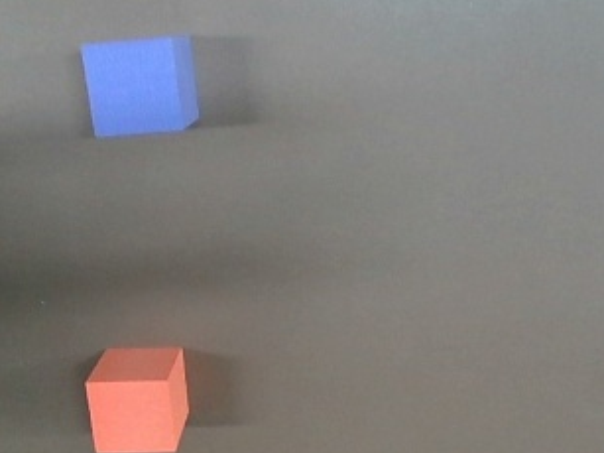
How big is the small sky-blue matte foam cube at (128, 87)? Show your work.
Physical size ≈ 6.8 cm
Edge pixels: (89, 91), (193, 81)
Size in pixels = √((193 − 89)² + (91 − 81)²) = 104 px
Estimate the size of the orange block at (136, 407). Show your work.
Physical size ≈ 7.9 cm
Edge pixels: (135, 348), (138, 451)
Size in pixels = √((138 − 135)² + (451 − 348)²) = 103 px
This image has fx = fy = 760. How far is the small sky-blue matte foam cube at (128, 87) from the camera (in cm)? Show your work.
Depth = focal length × physical size ÷ size in pixels = 760 × 6.8 ÷ 104 = 49.7 cm
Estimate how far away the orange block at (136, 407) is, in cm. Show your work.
Depth = focal length × physical size ÷ size in pixels = 760 × 7.9 ÷ 103 = 58.3 cm
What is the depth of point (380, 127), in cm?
55.0
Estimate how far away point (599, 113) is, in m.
0.540
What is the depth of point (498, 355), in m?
0.599
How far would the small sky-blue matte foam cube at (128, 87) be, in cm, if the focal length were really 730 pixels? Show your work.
Depth = focal length × physical size ÷ size in pixels = 730 × 6.8 ÷ 104 = 47.7 cm
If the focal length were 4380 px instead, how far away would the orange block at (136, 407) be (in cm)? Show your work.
Depth = focal length × physical size ÷ size in pixels = 4380 × 7.9 ÷ 103 = 335.9 cm
